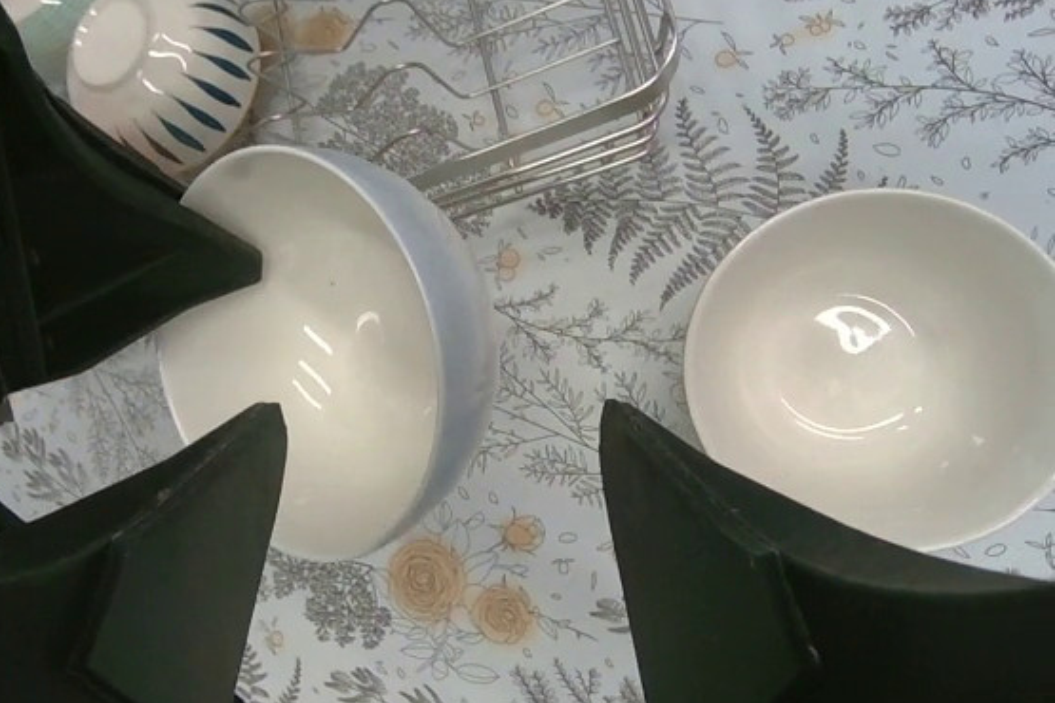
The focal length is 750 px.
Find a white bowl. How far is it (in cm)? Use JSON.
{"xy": [364, 333], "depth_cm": 25.1}
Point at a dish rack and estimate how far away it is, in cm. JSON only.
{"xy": [474, 25], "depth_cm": 40.1}
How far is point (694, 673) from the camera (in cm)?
9.2
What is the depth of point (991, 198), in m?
0.306
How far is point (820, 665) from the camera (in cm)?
6.1
